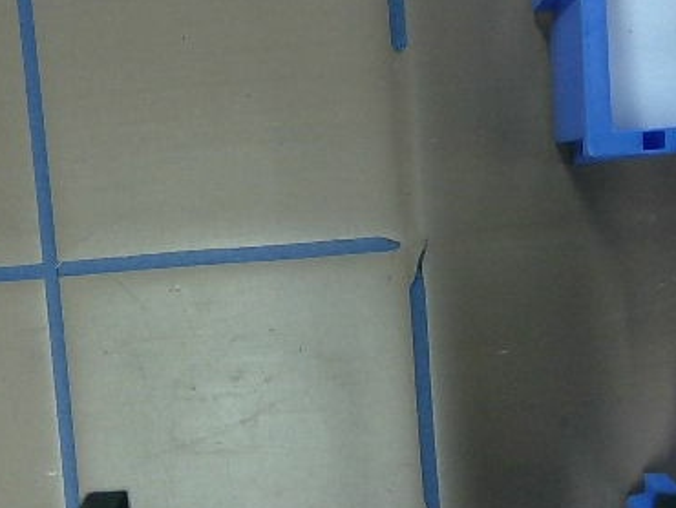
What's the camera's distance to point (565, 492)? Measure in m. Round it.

0.55 metres.

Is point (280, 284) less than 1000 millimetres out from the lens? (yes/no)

Yes.

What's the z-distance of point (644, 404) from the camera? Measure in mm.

543 millimetres.

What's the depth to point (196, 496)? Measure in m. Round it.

0.56 metres.

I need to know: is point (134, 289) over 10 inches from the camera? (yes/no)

Yes.

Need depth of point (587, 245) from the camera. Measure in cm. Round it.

54 centimetres.

